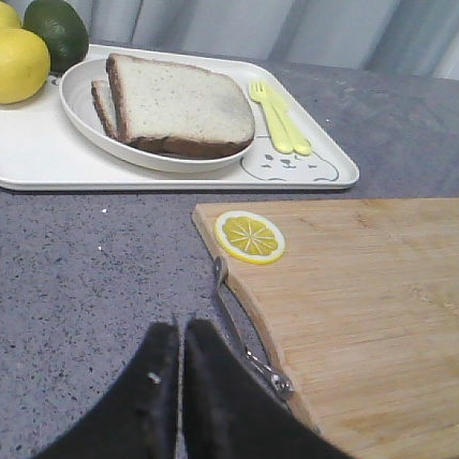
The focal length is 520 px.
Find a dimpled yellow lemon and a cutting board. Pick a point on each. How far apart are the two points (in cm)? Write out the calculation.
Dimpled yellow lemon: pixel (9, 59), depth ≈ 46.1 cm
Cutting board: pixel (387, 310), depth ≈ 38.9 cm
Difference in the image plane ≈ 36.7 cm
Depth difference = 46.1 - 38.9 = 7.2 cm
Distance = sqrt(difference in the image plane^2 + depth difference^2) = sqrt(36.7^2 + 7.2^2) = 37.4 cm
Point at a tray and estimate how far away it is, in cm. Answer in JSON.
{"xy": [27, 147], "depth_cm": 45.4}
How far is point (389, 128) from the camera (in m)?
0.696
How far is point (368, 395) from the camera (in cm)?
32.3
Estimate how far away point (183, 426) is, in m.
0.108
